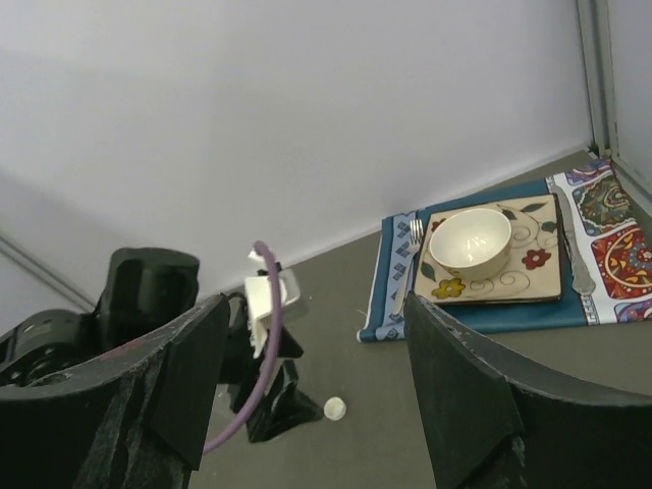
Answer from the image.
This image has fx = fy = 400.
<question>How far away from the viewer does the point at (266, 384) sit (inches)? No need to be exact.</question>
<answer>14 inches, roughly.</answer>
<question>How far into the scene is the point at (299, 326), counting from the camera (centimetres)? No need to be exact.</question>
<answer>About 74 centimetres.</answer>
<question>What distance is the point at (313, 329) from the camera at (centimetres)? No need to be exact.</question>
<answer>It's 71 centimetres away.</answer>
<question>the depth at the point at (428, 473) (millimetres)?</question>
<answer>It's roughly 457 millimetres from the lens.</answer>
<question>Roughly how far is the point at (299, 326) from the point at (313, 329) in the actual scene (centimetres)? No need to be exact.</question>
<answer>About 4 centimetres, straight-line.</answer>
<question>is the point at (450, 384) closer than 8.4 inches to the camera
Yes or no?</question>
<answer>yes</answer>
